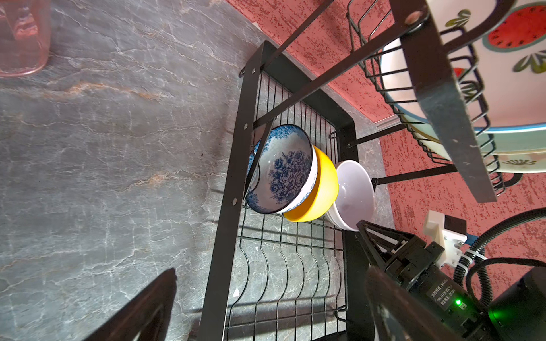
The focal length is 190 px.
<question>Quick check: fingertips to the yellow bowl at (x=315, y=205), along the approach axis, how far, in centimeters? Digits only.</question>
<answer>15.3</answer>
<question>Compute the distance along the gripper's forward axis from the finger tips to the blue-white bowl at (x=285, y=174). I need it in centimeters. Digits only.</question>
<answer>20.1</answer>
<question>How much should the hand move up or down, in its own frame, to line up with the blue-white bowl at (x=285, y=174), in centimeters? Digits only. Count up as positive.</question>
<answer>-5.2</answer>
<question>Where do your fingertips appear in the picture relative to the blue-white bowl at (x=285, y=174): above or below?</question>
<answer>below</answer>
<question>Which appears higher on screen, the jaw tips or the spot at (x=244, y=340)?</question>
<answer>the jaw tips</answer>
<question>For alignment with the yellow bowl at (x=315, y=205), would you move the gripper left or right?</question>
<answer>right</answer>
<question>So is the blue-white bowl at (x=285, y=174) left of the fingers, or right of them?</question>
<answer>right</answer>
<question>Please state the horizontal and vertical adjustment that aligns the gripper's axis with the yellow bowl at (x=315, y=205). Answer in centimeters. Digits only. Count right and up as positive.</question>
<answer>6.4, -7.1</answer>
